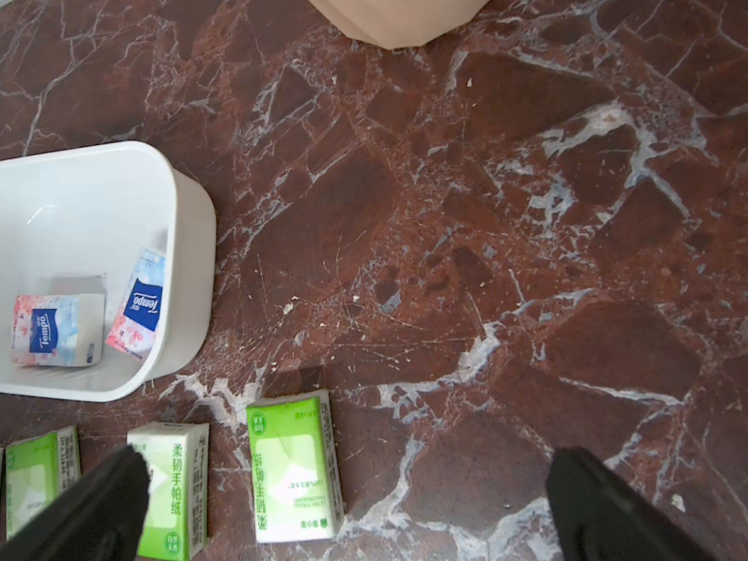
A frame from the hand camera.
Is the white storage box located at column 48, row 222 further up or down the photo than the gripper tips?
up

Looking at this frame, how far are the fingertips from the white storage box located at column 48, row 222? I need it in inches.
around 16.6 in

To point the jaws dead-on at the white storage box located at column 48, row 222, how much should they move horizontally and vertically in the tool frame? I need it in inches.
left by 11.3 in, then down by 3.7 in

